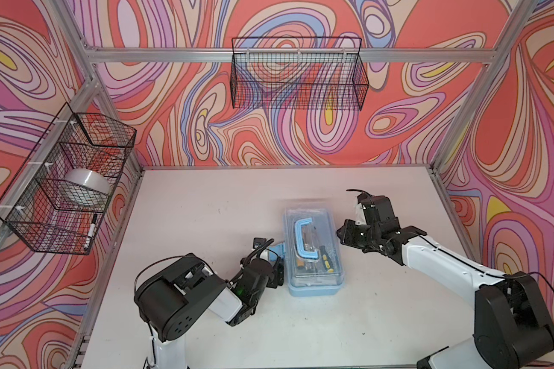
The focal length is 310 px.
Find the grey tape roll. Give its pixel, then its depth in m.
(88, 186), 0.726 m
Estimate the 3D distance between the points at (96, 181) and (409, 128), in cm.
104.0
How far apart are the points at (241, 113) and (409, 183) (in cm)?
74.2
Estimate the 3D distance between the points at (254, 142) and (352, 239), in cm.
57.4
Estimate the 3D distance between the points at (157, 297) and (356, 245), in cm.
51.3
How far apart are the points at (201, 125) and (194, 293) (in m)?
0.770
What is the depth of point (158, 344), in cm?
54.1
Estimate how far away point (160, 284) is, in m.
0.514
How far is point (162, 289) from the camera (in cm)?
50.7
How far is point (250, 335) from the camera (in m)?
0.835
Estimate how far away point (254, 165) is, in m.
1.280
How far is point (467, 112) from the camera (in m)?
1.077
